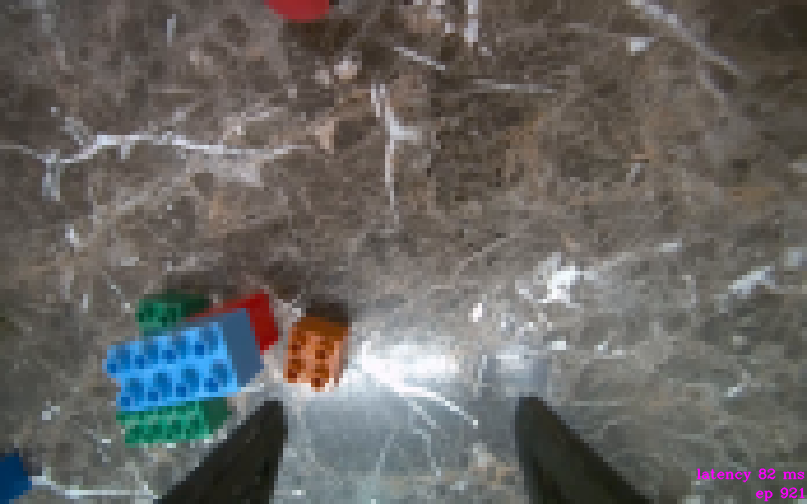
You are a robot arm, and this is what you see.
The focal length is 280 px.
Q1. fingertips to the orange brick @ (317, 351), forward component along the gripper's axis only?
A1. 57 mm

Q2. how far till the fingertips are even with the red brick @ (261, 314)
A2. 79 mm

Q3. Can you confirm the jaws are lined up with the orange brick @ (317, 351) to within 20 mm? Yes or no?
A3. no

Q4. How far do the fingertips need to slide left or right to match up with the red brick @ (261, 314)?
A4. left: 90 mm

